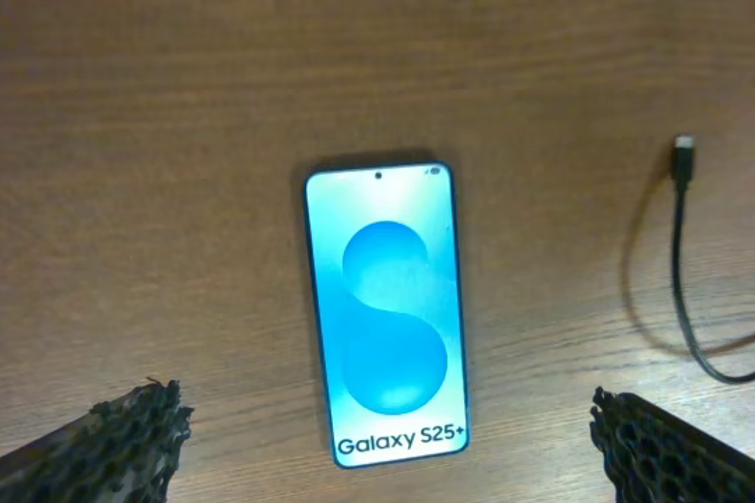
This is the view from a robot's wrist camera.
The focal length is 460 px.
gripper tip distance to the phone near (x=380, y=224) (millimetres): 143
